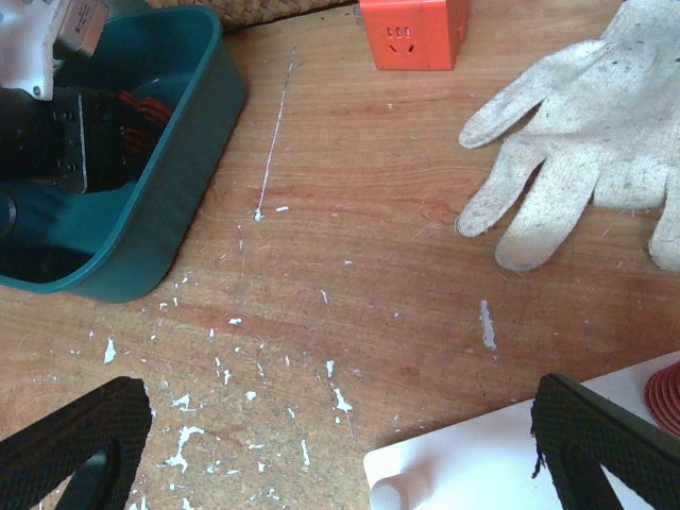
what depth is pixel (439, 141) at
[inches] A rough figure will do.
about 11 inches
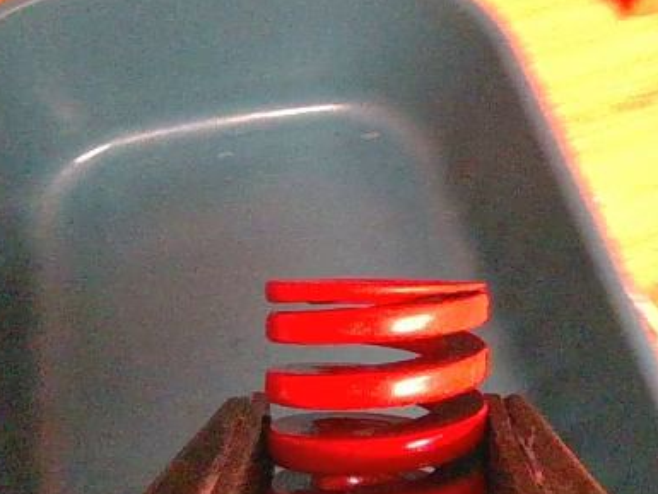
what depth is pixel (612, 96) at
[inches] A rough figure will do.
about 10 inches
